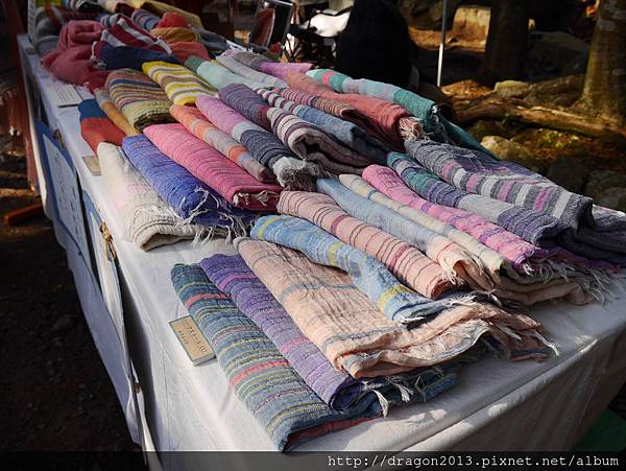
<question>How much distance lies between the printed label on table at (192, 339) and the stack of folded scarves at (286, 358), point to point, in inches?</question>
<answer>Straight line: 6.0in.</answer>
